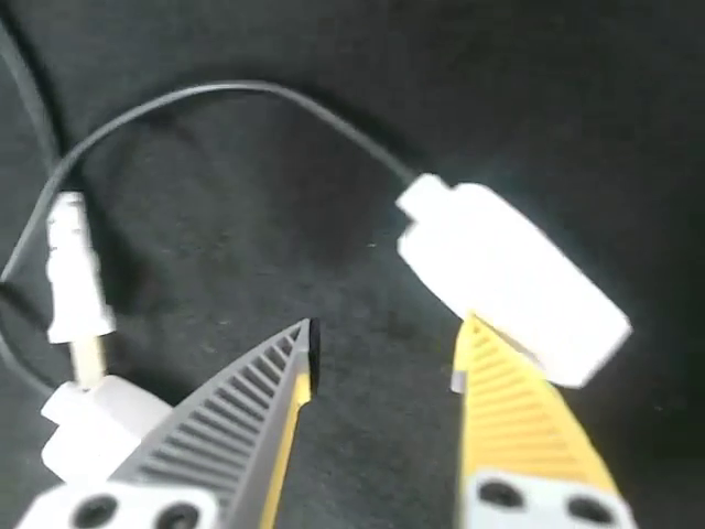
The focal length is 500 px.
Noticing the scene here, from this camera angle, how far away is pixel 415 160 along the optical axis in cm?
13.2

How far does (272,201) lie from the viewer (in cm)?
13.8

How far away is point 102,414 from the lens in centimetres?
13.9

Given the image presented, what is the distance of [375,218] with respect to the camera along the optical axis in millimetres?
137

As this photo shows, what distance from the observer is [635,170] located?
0.421ft

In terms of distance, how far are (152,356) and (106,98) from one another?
0.247 ft

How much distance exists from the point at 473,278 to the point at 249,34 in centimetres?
8.3

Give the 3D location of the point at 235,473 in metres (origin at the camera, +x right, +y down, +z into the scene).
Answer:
(-0.017, 0.034, 0.081)

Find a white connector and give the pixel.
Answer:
[512,281]

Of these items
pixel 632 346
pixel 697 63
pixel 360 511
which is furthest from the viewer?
pixel 360 511

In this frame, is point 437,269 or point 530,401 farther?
point 437,269

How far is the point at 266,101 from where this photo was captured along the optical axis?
0.131 m

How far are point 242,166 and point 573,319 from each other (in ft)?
0.302

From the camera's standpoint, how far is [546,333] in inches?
4.77

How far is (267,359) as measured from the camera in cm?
10.8

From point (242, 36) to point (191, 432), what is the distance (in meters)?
0.095

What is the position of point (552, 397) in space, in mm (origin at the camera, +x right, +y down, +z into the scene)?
(41, 27, 97)

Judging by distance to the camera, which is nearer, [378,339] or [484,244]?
[484,244]
